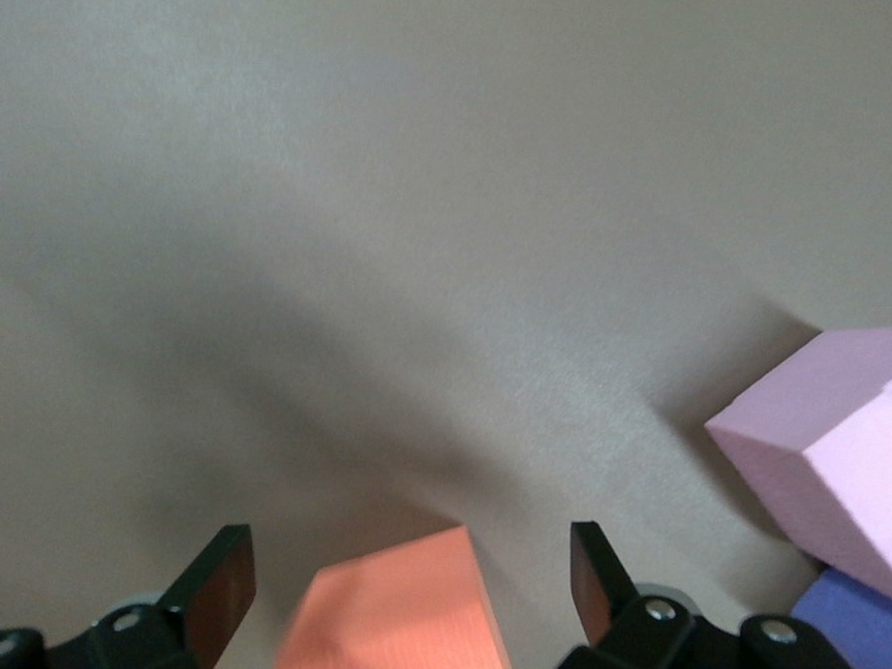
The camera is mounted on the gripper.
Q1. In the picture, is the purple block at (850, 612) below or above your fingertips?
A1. In the picture, the purple block at (850, 612) is below the fingertips.

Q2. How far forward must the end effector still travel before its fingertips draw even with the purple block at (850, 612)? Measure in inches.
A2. Close to 0.6 in.

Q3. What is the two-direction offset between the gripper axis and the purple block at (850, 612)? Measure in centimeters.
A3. Aligning the claw with the purple block at (850, 612) in the gripper's frame takes 15.0 cm to the right and 3.8 cm down.

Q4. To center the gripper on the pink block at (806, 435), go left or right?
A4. Right for the pink block at (806, 435).

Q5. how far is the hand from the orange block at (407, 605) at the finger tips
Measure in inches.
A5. The orange block at (407, 605) is 0.9 in away.

